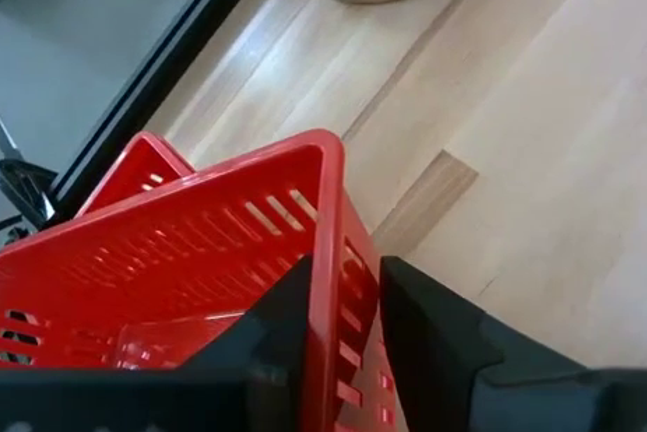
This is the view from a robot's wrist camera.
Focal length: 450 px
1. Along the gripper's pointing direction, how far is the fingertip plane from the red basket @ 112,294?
7.1cm.
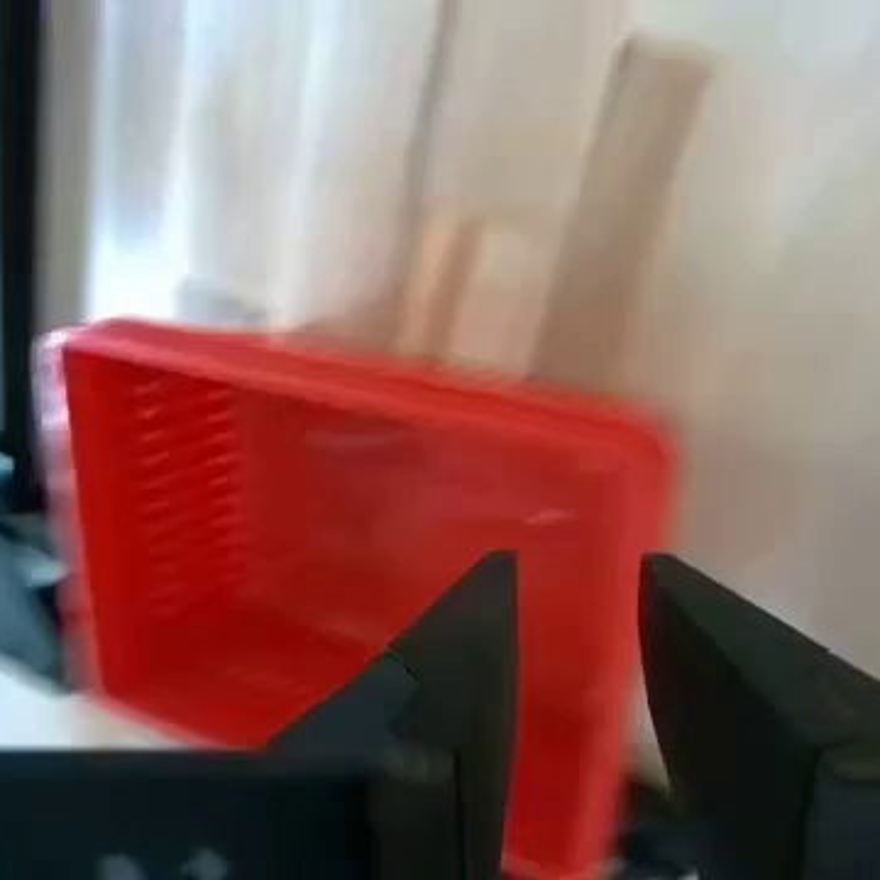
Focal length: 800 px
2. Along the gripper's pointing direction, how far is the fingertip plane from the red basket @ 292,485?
15.2cm.
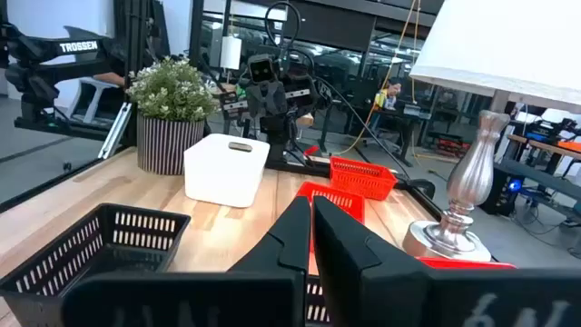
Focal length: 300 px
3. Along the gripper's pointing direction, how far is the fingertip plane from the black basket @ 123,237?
21.7cm.
